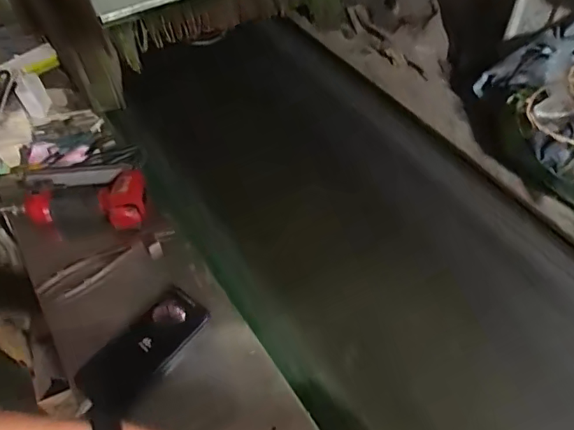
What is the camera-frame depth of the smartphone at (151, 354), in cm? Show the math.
Edges: (202, 305), (90, 419)
Physical size across the view ≈ 20.4 cm
Apparent size = √((202 - 90)² + (419 - 305)²) = 160 px
Focal length ≈ 500 px
Distance = focal length · physical size / apparent size = 500 · 20.4 / 160 = 63.8 cm
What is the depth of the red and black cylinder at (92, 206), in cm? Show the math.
Edges: (24, 214), (146, 189)
Physical size across the view ≈ 21.1 cm
Apparent size = √((146 - 24)² + (214 - 189)²) = 125 px
Distance = focal length · physical size / apparent size = 500 · 21.1 / 125 = 84.4 cm
